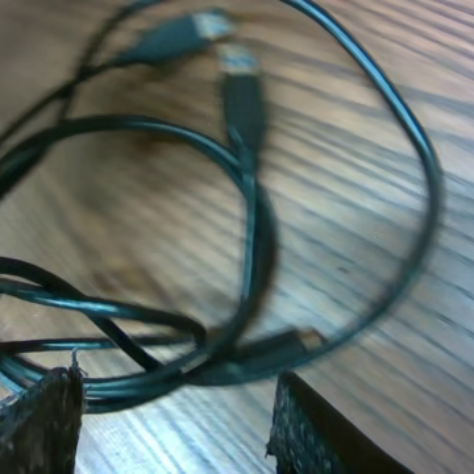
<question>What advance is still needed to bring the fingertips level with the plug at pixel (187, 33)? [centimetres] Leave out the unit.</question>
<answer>12.7</answer>
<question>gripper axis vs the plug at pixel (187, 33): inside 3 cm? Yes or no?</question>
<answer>No.</answer>
